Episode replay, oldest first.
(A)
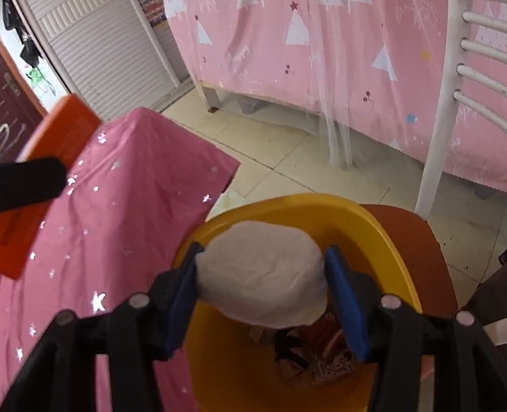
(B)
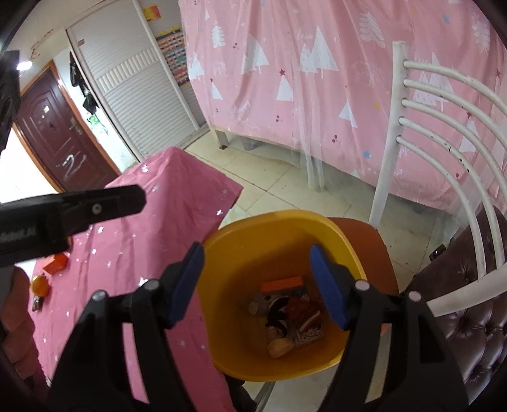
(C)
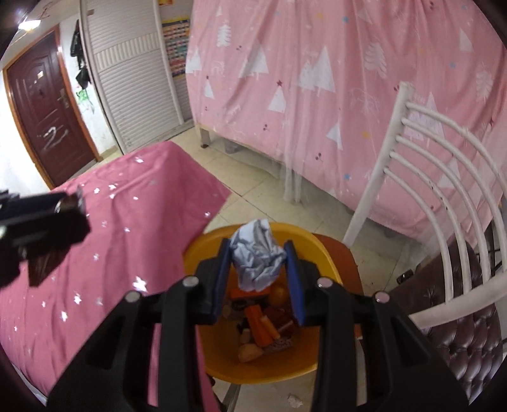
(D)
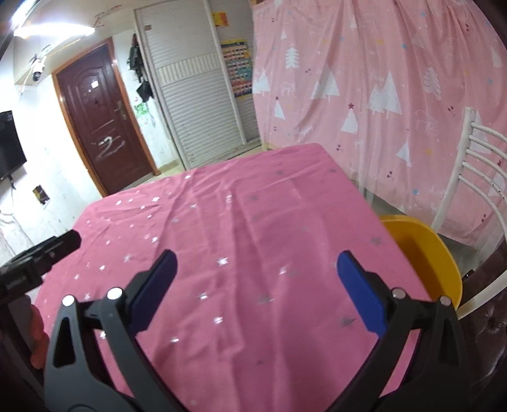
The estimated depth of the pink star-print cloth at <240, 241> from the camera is 19.6 centimetres.
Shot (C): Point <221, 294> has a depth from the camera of 7.9 centimetres.
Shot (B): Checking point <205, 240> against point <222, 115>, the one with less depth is point <205, 240>.
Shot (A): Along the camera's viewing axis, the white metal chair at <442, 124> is 29.0 centimetres out.
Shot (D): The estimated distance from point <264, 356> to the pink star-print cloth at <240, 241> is 11.6 centimetres.
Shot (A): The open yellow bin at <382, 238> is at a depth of 22.2 centimetres.
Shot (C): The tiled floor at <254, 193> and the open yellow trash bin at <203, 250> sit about 99.4 centimetres from each other.
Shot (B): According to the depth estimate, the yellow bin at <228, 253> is 30.3 centimetres from the camera.
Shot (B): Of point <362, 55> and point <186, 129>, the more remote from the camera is point <186, 129>.
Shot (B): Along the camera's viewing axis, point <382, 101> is 57.6 centimetres out.
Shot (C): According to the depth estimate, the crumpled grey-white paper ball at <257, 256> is 10.2 centimetres from the camera.
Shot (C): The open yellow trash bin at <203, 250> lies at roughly 27.3 centimetres from the camera.
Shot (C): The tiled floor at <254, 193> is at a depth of 125.8 centimetres.
